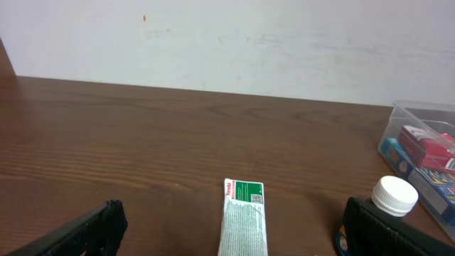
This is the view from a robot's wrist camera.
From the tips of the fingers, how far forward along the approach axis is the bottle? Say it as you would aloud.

Eight centimetres

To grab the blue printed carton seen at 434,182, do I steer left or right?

Right

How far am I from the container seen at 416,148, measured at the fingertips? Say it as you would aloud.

Thirty-eight centimetres

